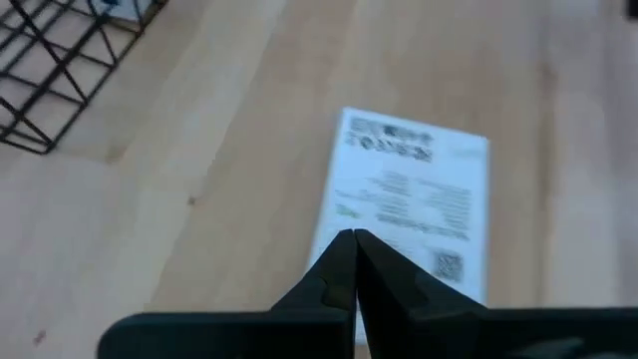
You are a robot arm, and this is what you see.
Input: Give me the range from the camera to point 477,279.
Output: approx. 14.1cm
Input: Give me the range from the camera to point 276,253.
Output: approx. 15.3cm
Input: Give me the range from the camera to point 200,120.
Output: approx. 17.4cm
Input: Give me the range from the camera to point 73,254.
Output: approx. 14.1cm
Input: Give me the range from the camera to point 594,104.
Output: approx. 21.7cm
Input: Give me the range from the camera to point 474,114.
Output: approx. 20.0cm
